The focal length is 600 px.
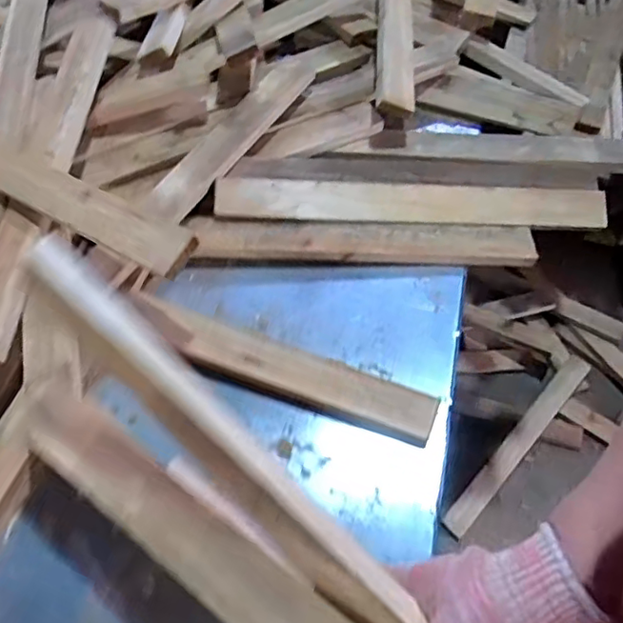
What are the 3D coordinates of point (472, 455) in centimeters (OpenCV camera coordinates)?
(36.9, 32.8, 139.8)

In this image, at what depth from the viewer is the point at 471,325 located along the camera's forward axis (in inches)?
61.98

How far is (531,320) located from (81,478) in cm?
134.0

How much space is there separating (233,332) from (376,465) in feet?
0.69

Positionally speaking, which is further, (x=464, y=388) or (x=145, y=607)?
(x=464, y=388)

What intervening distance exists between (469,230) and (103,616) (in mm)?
589

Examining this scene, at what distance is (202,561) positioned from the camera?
428 mm

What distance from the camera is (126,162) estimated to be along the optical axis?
2.613ft

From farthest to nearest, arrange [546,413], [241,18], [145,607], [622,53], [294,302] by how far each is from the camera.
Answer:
[546,413] → [622,53] → [241,18] → [294,302] → [145,607]

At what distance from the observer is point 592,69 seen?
1180 millimetres

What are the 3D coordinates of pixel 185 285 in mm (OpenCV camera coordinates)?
(-159, -34, 749)

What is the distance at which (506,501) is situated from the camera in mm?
1355

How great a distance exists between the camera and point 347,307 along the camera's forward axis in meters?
0.72

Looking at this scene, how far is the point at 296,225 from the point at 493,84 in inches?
17.43

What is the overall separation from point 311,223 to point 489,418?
88.6cm

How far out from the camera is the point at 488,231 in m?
0.78

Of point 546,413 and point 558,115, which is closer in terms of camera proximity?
point 558,115

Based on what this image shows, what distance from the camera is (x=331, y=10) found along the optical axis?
2.953 ft

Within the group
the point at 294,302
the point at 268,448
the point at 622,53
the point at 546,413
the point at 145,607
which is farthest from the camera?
the point at 546,413

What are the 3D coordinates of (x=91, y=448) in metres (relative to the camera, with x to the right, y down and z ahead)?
(-0.174, 0.108, 0.479)

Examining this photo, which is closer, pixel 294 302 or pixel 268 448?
pixel 268 448

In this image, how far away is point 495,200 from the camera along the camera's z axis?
0.80m

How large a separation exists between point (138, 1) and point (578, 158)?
26.27 inches
